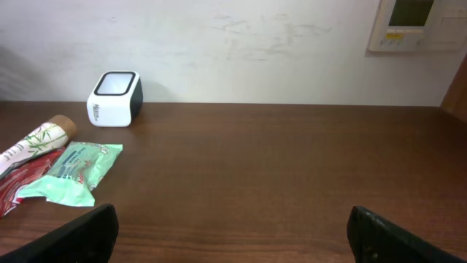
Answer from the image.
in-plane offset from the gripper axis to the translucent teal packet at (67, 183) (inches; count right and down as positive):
-8.3, 4.6
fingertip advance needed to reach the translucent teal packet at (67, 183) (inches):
6.8
